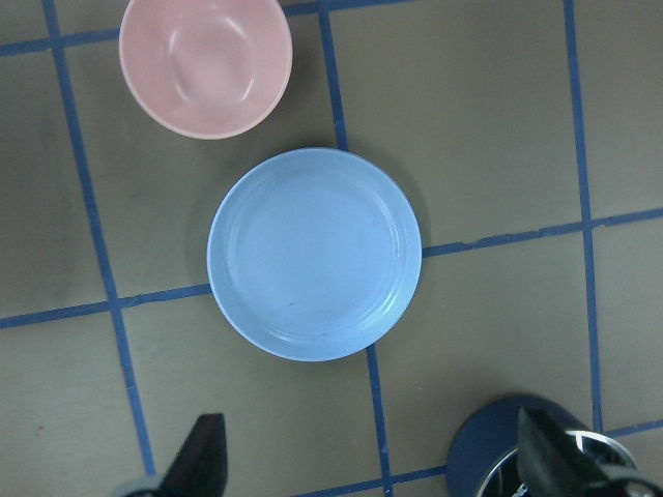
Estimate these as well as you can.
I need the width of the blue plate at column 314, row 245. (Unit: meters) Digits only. 0.20
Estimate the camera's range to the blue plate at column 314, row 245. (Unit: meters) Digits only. 0.47
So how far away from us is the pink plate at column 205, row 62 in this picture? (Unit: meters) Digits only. 0.43
